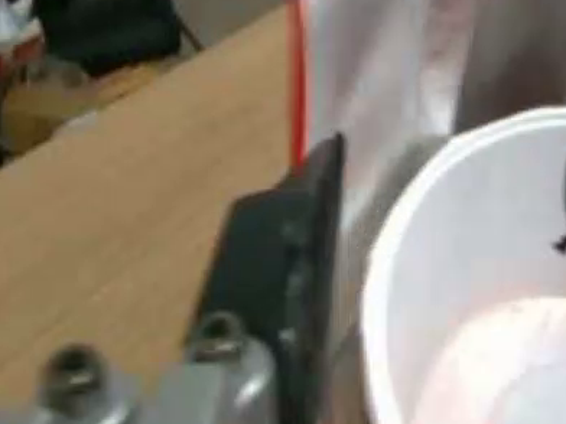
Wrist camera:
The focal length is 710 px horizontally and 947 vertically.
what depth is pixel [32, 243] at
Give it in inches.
22.6
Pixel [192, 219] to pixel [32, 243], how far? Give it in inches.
4.8
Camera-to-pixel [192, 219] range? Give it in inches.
22.1
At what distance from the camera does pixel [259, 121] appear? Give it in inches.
24.2
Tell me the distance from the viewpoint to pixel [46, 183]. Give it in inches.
24.1
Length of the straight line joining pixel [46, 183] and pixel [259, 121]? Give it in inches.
6.9
